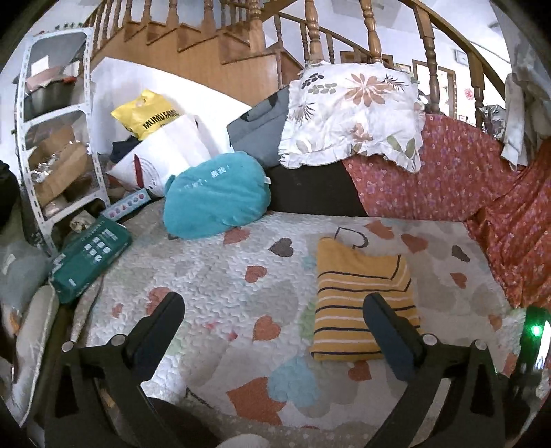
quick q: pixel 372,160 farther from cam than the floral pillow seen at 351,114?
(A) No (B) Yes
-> (B) Yes
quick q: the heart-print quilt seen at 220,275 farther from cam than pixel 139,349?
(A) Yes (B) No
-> (A) Yes
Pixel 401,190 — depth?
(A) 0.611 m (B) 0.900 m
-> (A) 0.611 m
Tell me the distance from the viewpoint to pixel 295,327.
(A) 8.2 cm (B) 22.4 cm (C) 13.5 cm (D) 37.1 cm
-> (D) 37.1 cm
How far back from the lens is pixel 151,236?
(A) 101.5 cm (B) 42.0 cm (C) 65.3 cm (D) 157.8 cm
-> (C) 65.3 cm
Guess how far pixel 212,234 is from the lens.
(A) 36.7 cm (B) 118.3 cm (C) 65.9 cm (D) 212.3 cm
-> (C) 65.9 cm
